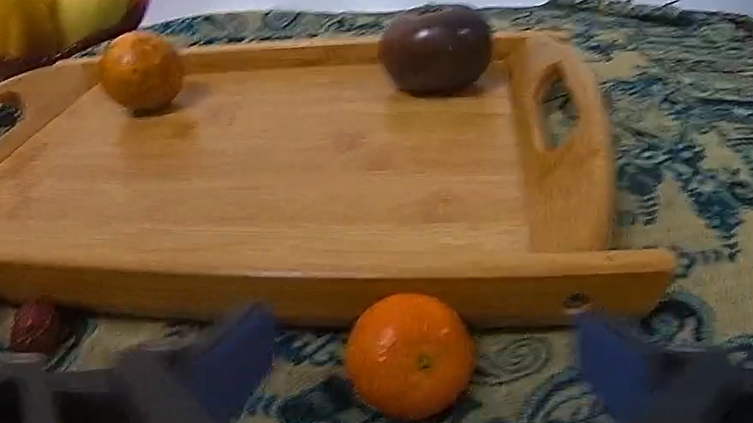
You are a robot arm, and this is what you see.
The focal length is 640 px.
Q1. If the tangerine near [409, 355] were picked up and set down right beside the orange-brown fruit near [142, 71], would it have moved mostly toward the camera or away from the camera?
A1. away from the camera

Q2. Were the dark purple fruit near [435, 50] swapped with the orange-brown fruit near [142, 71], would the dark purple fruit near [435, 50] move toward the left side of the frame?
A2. yes

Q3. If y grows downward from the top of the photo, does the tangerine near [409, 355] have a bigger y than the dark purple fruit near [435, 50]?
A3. yes

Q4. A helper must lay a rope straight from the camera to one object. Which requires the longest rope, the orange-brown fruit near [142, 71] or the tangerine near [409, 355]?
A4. the orange-brown fruit

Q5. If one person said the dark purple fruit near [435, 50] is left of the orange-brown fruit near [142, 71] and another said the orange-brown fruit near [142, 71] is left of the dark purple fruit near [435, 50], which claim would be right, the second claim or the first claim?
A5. the second claim

